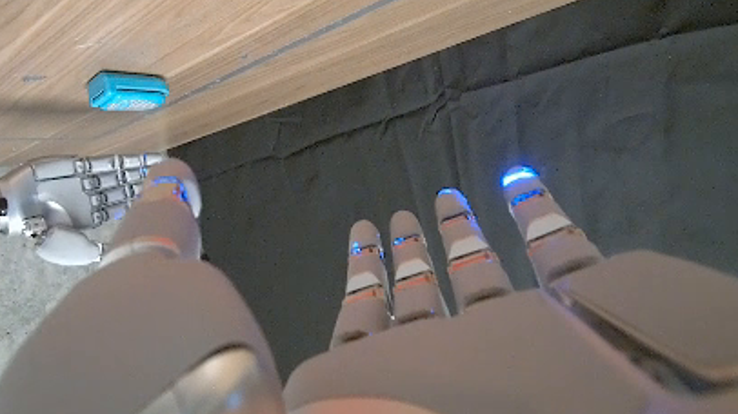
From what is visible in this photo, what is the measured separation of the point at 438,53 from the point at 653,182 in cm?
38.7

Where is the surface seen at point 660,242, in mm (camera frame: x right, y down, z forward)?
(451, 53, 718)

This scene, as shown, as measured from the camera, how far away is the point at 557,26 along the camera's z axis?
27.57 inches

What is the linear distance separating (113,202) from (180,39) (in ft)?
0.753

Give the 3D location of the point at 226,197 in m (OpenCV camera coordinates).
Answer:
(-0.390, -0.024, 1.047)

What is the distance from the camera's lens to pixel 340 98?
2.803 feet

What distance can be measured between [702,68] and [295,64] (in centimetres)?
57.5

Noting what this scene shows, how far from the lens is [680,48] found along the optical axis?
2.167 feet

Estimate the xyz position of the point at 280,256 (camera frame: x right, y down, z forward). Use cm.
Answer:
(-23.5, 12.1, 102.9)

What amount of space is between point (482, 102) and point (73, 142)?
0.747 metres

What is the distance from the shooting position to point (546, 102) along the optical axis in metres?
0.729

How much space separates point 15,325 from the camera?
2.299ft

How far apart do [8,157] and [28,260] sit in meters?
0.210

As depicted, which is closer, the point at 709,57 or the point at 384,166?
the point at 709,57

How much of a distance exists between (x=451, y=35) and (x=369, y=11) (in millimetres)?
201

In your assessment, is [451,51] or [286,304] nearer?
[451,51]

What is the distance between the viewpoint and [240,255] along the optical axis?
3.551ft

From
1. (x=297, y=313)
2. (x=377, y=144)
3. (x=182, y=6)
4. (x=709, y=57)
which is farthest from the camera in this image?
(x=297, y=313)

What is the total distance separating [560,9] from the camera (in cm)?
69.5

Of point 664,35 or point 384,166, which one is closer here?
point 664,35

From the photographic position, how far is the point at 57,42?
0.328m

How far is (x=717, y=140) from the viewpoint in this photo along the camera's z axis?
2.195 ft

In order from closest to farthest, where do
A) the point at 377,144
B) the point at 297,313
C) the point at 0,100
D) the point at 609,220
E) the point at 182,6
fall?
1. the point at 182,6
2. the point at 0,100
3. the point at 609,220
4. the point at 377,144
5. the point at 297,313
